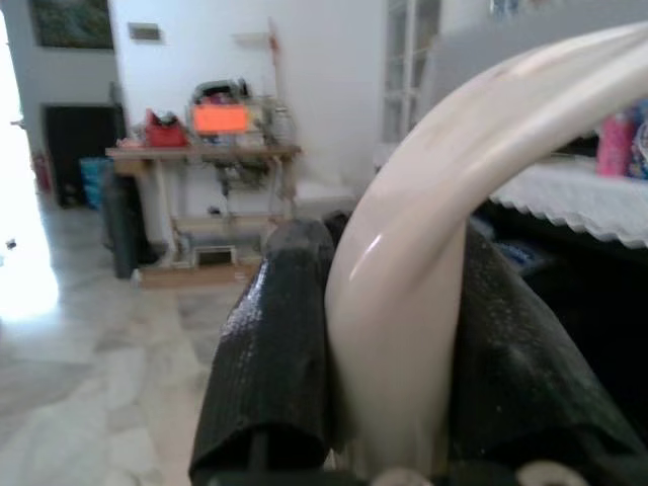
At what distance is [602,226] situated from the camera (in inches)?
33.81

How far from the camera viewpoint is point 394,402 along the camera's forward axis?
2.62 inches

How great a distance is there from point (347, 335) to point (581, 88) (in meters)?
0.066

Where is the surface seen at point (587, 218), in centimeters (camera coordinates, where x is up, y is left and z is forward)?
(4.0, -57.8, 88.8)

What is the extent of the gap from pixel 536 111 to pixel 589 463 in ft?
0.239

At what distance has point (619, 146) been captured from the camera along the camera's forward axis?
2.962 ft

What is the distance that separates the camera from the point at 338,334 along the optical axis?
0.066 meters

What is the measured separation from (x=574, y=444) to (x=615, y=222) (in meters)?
0.935

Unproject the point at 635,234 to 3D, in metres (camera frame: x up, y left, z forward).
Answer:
(0.004, -0.615, 0.803)

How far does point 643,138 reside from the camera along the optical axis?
34.28 inches

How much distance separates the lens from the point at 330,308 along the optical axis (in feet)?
0.226

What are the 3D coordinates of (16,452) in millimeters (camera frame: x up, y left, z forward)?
(-519, 733, 995)

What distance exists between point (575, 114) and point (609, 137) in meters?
1.045

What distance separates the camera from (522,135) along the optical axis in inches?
3.38

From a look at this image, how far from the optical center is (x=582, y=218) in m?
0.896

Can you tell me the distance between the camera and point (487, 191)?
3.63 inches
